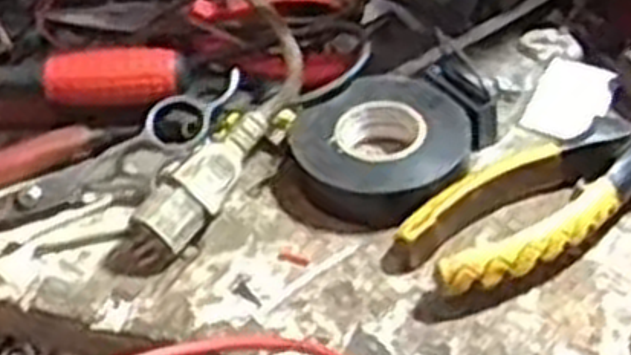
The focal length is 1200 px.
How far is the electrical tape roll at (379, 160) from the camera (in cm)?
50.3
